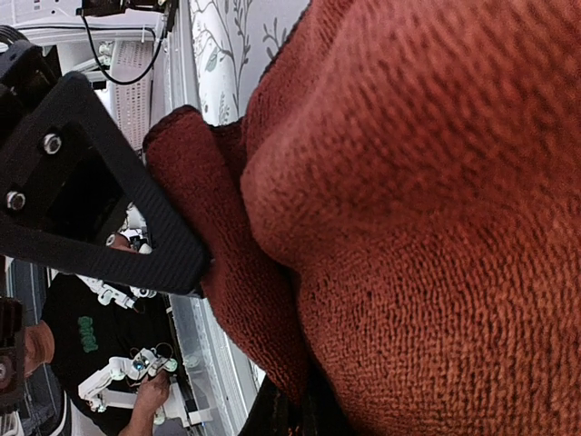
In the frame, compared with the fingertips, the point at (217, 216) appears higher.
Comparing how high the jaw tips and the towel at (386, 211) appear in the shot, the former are lower.
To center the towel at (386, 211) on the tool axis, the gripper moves 1.6 cm right and 6.4 cm up.
